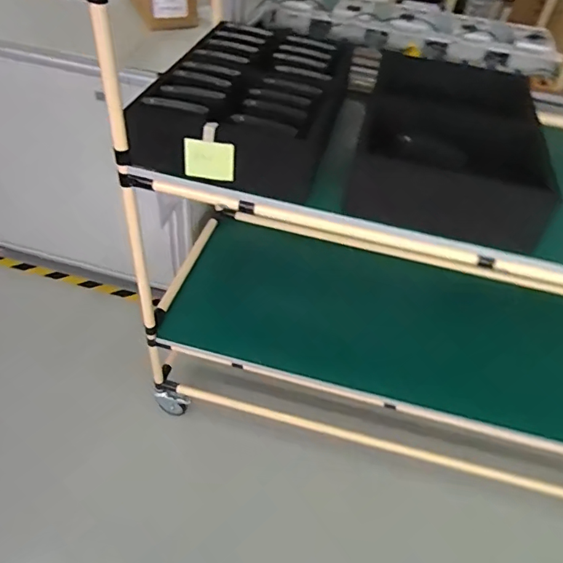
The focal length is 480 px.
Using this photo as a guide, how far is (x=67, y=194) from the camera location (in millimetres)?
2233

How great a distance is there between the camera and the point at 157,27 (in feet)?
5.38

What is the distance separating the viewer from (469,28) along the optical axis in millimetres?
2124

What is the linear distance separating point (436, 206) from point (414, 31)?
1697 millimetres

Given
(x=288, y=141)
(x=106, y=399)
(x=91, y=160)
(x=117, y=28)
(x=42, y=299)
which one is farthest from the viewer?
(x=106, y=399)

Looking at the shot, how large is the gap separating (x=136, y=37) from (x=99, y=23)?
96.2cm

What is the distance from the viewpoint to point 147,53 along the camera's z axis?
1662 mm

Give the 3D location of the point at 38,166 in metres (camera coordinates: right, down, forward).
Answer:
(-1.044, -0.494, 2.088)

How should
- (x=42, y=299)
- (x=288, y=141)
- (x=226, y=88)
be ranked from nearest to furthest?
(x=288, y=141), (x=226, y=88), (x=42, y=299)

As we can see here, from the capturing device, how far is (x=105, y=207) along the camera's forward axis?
2329mm

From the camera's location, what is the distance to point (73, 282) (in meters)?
2.23

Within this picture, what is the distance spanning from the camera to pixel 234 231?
1.78m

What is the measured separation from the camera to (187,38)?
168.8cm

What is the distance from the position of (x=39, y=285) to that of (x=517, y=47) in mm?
2436

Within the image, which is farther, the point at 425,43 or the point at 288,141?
the point at 425,43

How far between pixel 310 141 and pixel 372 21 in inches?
63.34

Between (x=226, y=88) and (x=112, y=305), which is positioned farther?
(x=112, y=305)

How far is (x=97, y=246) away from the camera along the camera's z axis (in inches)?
97.65

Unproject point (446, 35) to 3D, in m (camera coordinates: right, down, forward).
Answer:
(0.723, -1.078, 2.156)

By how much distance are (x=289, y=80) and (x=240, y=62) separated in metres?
0.13

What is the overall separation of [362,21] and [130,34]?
1078 mm

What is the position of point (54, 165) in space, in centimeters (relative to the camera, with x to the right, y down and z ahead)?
(-98.3, -50.2, 210.3)

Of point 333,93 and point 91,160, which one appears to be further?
point 91,160
